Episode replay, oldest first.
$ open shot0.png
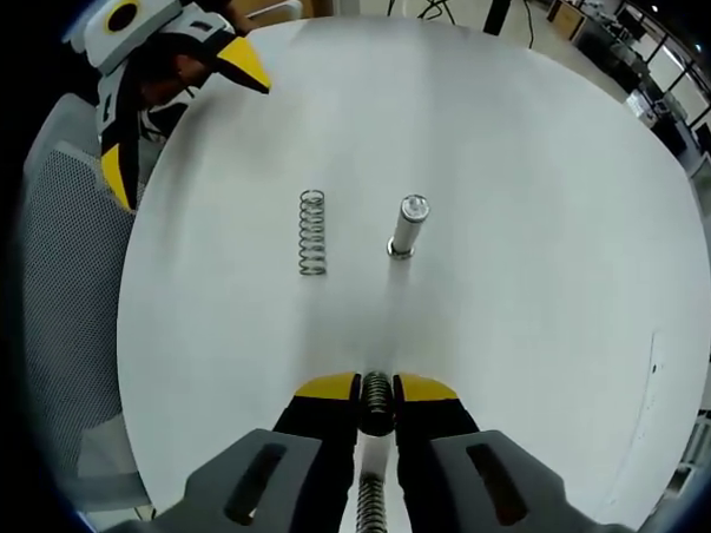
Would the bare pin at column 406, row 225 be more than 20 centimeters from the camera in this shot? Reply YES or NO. NO
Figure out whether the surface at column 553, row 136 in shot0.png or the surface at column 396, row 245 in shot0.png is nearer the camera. the surface at column 396, row 245 in shot0.png
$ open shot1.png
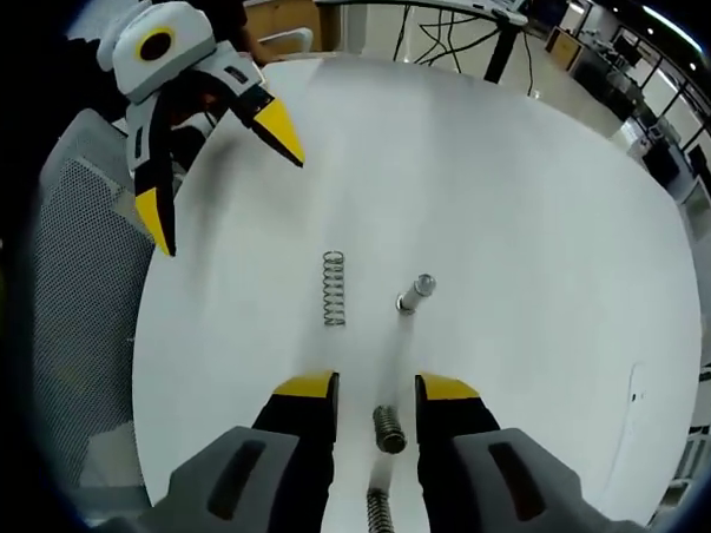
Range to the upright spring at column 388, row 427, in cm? ~11.3 centimeters
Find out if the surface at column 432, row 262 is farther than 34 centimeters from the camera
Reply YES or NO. NO
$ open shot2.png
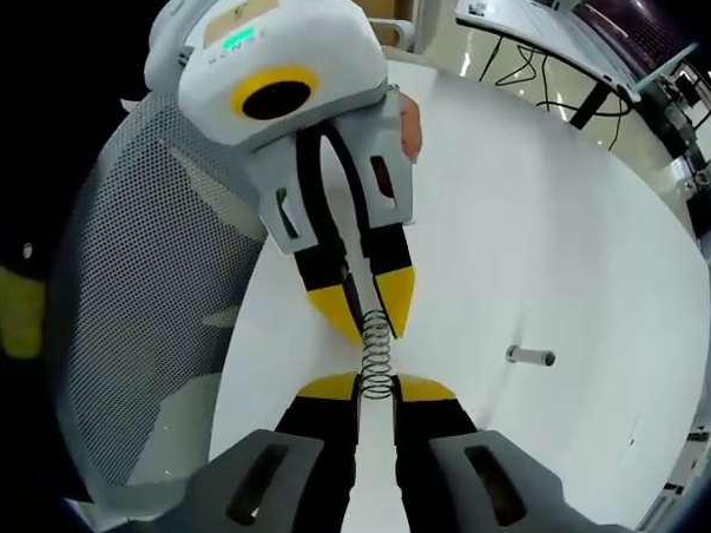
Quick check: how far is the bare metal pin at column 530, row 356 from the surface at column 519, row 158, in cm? ~23.0 centimeters
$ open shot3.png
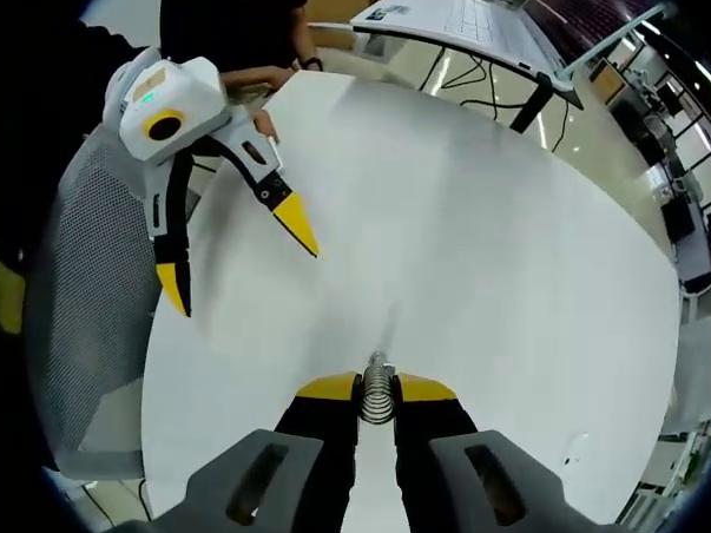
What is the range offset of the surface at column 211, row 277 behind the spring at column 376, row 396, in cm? ~13.5 centimeters
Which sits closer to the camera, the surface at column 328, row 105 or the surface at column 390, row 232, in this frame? the surface at column 390, row 232
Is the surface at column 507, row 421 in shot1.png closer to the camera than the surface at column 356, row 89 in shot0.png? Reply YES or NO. YES
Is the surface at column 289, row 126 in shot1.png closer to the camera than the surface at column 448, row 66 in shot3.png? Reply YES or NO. YES
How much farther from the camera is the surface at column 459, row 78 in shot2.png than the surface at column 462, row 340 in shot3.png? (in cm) 5.6 centimeters
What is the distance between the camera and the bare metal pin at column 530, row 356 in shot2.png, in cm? ~15.2 centimeters
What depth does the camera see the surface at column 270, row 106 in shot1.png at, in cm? ~13.1 centimeters
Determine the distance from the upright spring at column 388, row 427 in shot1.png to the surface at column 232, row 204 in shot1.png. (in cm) ~22.1 centimeters
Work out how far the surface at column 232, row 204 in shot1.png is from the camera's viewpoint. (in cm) ~21.3 centimeters
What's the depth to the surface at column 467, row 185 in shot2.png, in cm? ~23.1 centimeters
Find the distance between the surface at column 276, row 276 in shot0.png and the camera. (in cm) ~15.2 centimeters
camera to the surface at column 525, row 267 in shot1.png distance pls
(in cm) ~18.6 centimeters
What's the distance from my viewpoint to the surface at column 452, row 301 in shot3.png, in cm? ~23.3 centimeters
